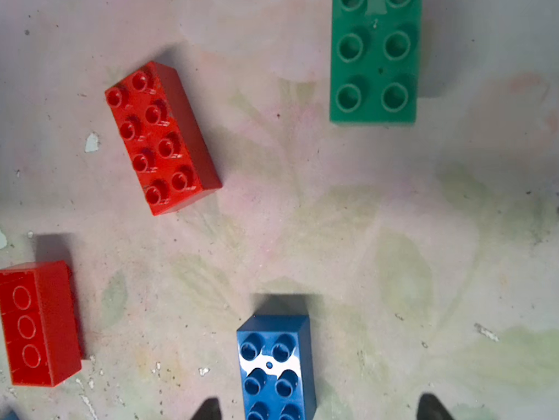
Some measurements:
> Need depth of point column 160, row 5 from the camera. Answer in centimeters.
Roughly 20.2 cm from the viewpoint.
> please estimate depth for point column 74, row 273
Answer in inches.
Somewhere near 9.6 in.
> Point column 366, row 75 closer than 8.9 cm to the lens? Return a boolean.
false
